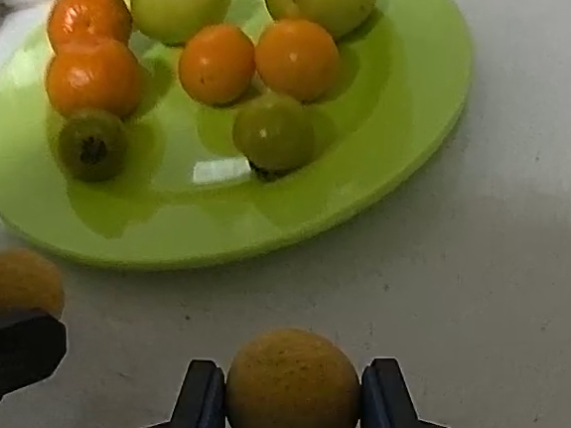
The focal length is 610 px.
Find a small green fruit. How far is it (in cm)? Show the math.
Position in the image: (92, 145)
Edges: (92, 109), (92, 182)
Size in pixels = 182 − 109 = 73 px
Real size ≈ 2.8 cm
Distance = focal length × real size / size in pixels = 610 × 2.8 / 73 = 23.4 cm
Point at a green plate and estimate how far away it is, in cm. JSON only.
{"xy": [186, 204], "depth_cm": 21.6}
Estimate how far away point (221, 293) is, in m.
0.20
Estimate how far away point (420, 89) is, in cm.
22.7
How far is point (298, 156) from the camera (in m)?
0.21
